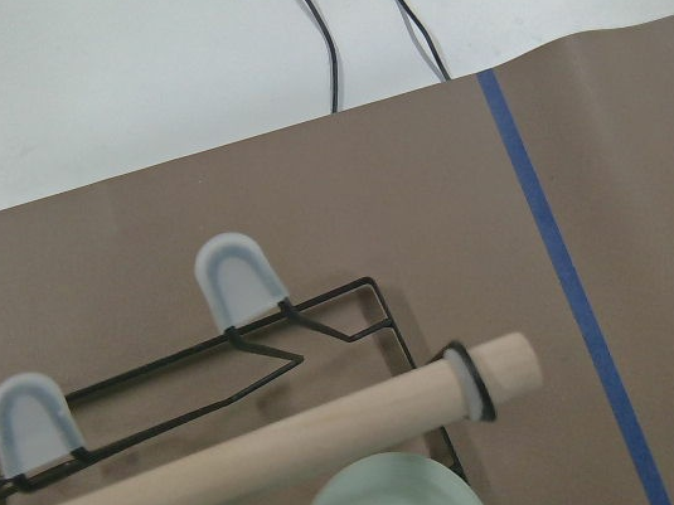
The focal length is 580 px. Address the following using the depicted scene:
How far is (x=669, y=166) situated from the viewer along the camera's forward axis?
32.6 centimetres

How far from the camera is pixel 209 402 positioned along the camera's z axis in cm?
30.7

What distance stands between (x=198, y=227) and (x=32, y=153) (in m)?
0.220

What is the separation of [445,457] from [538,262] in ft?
0.379

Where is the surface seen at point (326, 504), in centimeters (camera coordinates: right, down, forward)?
(-0.3, 7.5, 17.2)

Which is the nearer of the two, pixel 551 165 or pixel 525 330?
pixel 525 330

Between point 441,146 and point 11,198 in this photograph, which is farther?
point 11,198

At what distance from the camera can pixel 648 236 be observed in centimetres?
31.6

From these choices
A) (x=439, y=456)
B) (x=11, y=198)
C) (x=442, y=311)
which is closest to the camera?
(x=439, y=456)

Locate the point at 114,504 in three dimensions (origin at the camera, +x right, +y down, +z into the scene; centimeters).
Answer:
(-4.9, 5.5, 12.7)

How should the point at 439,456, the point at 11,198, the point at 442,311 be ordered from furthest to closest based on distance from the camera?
the point at 11,198, the point at 442,311, the point at 439,456

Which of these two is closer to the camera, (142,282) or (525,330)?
(525,330)

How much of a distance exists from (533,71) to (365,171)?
11.6 centimetres

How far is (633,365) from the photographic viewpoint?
299 millimetres

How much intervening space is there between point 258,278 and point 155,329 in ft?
0.597

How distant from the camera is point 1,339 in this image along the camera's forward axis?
1.066ft

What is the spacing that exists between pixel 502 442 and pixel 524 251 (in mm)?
103

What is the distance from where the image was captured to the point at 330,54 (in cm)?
47.7

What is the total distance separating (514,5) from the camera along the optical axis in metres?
0.481

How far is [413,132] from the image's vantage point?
34.1 cm

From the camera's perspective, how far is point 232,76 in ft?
1.563

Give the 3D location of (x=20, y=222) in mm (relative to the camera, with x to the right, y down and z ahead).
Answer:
(-182, -17, 342)

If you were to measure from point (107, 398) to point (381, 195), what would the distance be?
7.26 inches
